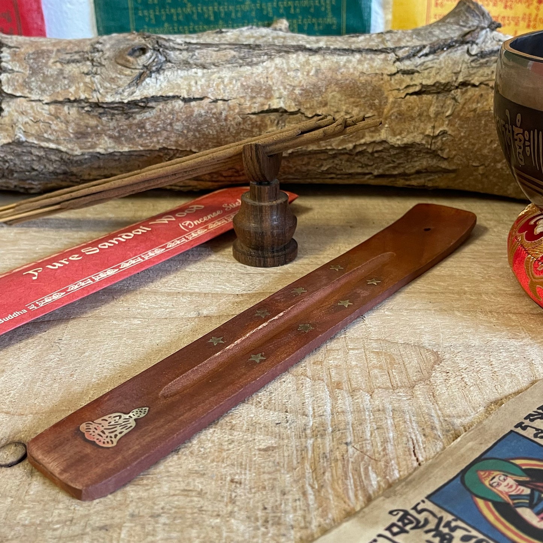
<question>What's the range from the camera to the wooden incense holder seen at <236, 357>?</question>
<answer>14.7 inches</answer>
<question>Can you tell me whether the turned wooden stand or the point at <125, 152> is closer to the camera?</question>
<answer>the turned wooden stand</answer>
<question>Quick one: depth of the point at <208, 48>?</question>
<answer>20.4 inches</answer>
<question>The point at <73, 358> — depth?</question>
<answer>15.2 inches</answer>
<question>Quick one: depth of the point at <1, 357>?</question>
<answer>15.2 inches</answer>
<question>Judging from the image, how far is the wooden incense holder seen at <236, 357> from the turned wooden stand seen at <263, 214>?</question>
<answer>3.7 inches</answer>
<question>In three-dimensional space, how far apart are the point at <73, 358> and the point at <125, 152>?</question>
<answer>6.6 inches</answer>
